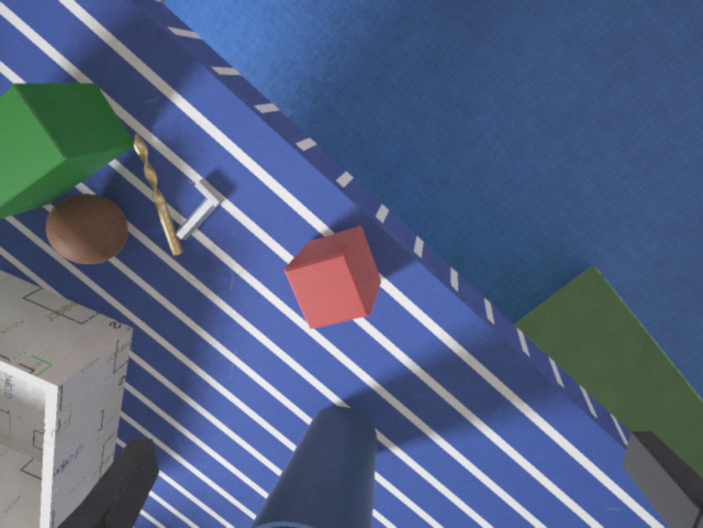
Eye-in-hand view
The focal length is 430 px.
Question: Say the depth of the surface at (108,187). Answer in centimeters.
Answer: 25.7

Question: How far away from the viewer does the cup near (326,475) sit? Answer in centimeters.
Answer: 22.7

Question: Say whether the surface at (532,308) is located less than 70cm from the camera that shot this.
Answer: no

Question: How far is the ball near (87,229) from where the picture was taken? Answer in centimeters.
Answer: 23.0

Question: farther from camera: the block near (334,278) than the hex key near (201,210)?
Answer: no

